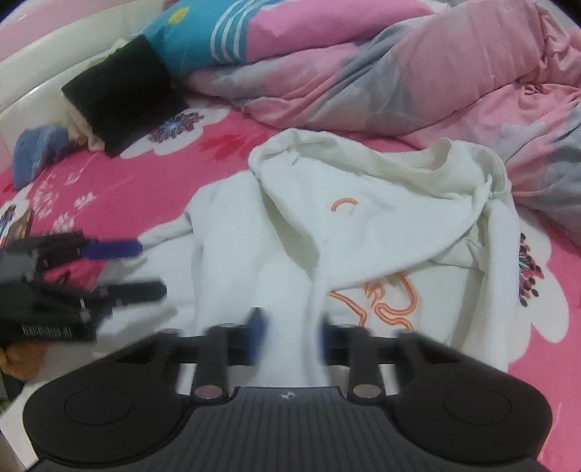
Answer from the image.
What's the camera depth reading for the spot at pixel <365, 377>? Round it.
Answer:
6 cm
Please tell me whether the spot at pixel <410, 240> or the spot at pixel <60, 299> is farther from the camera.
Answer:
The spot at pixel <410, 240>
From the spot at pixel <120, 127>, how far is the spot at pixel <365, 377>? Round it.
Answer:
61 cm
In this picture, how far from the camera is the spot at pixel <171, 338>? Round it.
Answer:
8 cm
Which of these is closer to the viewer: the spot at pixel <120, 127> or the spot at pixel <119, 223>?
Answer:
The spot at pixel <119, 223>
Tell me the distance from the viewpoint to the spot at pixel <260, 183>. Round it.
Answer:
24 cm
